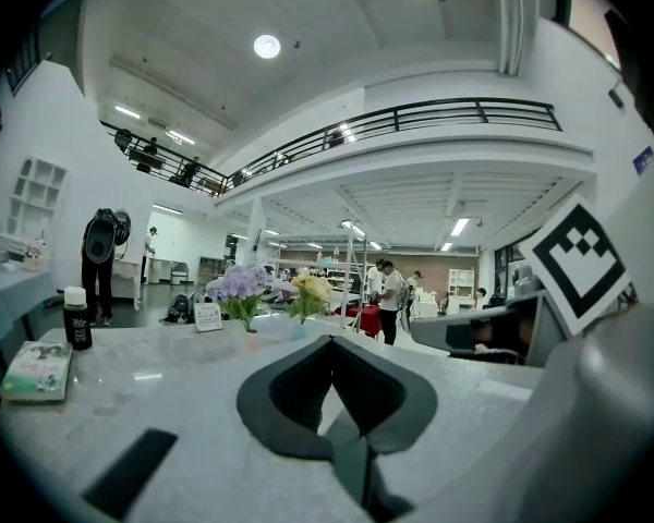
### I'd like the distance from the camera to the surface at x=404, y=142. In cm, please.
around 159 centimetres

### The surface at x=404, y=142 is how far from the surface at x=318, y=170, in cm?
around 129 centimetres

### How much farther from the camera is the surface at x=373, y=319 than the surface at x=439, y=339, in cm?
around 238 centimetres

### Estimate depth: the surface at x=318, y=170. In cm, please.
around 231 centimetres

### Less than 100 centimetres between the lens and the surface at x=384, y=130?
no

### Looking at this photo, would you say the surface at x=287, y=301 is nearer to the camera than the surface at x=280, y=325?
no

### Estimate the true distance between the surface at x=439, y=339 and the surface at x=280, y=325. In cm, please.
around 84 centimetres

